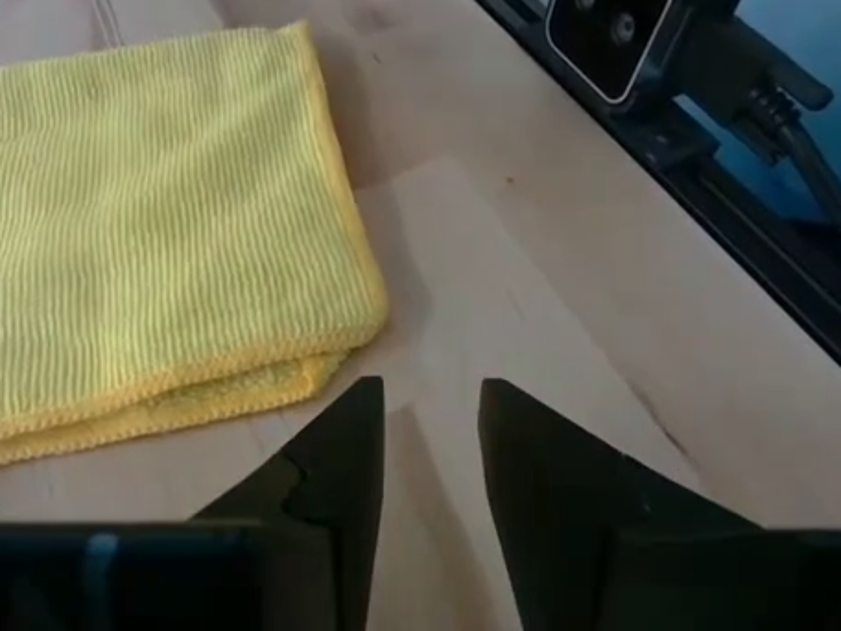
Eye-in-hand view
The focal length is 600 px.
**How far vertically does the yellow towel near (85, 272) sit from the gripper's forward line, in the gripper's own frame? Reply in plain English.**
The gripper's vertical error to the yellow towel near (85, 272), expressed in its own frame, is 0.6 cm up.

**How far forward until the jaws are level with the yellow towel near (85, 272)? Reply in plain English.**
For the fingertips to be even with the yellow towel near (85, 272), the arm must advance 6.5 cm.

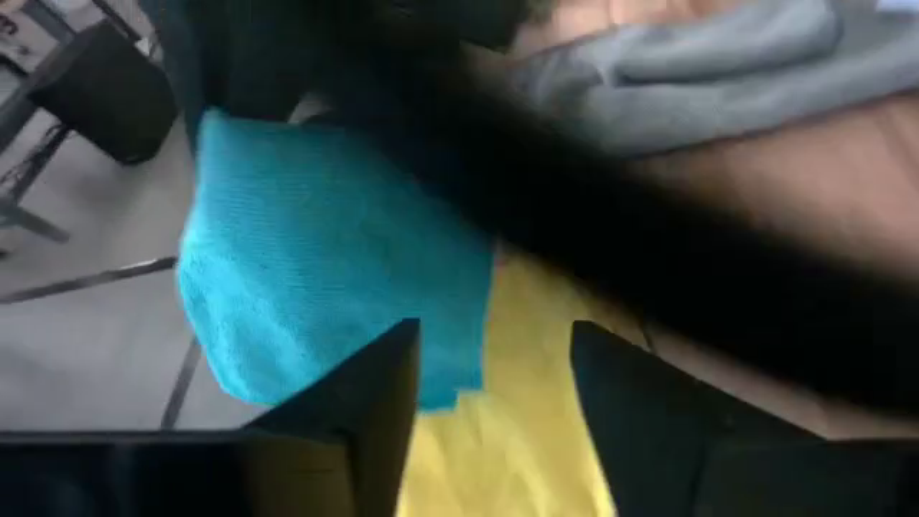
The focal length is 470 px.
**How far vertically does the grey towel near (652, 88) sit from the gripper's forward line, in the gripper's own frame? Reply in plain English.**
The gripper's vertical error to the grey towel near (652, 88), expressed in its own frame, is 5.9 cm up.

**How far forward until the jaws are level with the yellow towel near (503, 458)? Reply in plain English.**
For the fingertips to be even with the yellow towel near (503, 458), the arm must advance 9.9 cm.

